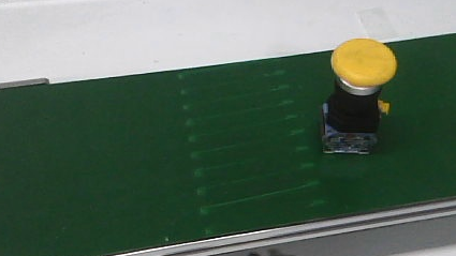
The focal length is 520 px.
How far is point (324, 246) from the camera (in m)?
0.40
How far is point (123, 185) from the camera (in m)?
0.34
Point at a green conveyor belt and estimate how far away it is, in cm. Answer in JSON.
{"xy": [50, 174], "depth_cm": 34.5}
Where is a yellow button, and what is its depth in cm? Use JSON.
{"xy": [363, 61], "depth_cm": 29.9}
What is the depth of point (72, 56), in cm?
50.3
